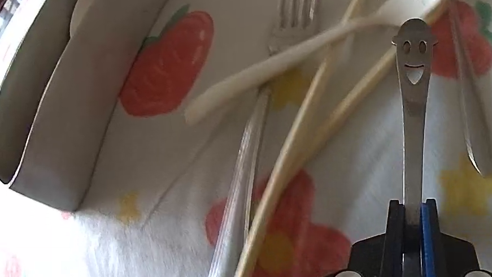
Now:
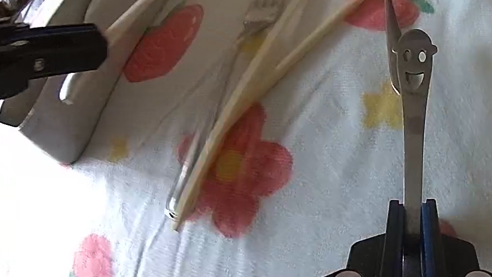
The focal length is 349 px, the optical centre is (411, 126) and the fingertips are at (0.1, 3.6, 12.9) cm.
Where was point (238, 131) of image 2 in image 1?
[282, 207]
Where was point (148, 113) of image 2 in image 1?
[158, 162]
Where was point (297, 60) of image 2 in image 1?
[352, 111]
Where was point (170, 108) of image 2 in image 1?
[187, 161]
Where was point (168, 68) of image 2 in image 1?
[176, 102]
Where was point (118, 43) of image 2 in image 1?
[111, 62]
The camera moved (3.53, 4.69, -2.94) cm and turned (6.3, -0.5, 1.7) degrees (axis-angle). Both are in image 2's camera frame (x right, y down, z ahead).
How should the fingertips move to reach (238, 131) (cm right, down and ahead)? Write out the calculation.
Same point in image 1: (282, 207)
Lens distortion: significant, but it mostly cancels in the depth
Corrected for the turn = (282, 207) rotated by (-6.3, 0.5, -1.7) degrees = (284, 252)
Parallax in y = 252 - 131 = 121 px
Pixels from centre = 252 - 126 = 126 px
Depth = (focal length · move down - pixels from centre · move ahead) / parallax = (349 · 4.69 - 126 · (-2.94)) / 121 = (1636.81 - (-370.44)) / 121 = 2007.25 / 121 = 16.6 cm
Right of the camera ≈ -9.0 cm
Down from the camera ≈ 0.2 cm
From the fingertips = (right, down, depth) - fingertips = (-9.0, 0.2, 16.6) - (0.1, 3.6, 12.9) = (-9.1, -3.4, 3.7) cm
Is that point where the fingertips would close? no
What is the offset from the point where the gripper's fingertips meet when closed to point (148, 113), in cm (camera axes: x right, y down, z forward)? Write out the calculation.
Same point in image 1: (158, 162)
Lens distortion: too large to triangulate
Estimated depth ≈ 17.1 cm
Right of the camera ≈ -16.3 cm
Down from the camera ≈ -0.8 cm
From the fingertips = (right, down, depth) - fingertips = (-16.3, -0.8, 17.1) - (0.1, 3.6, 12.9) = (-16.4, -4.4, 4.2) cm
Is that point where the fingertips would close? no
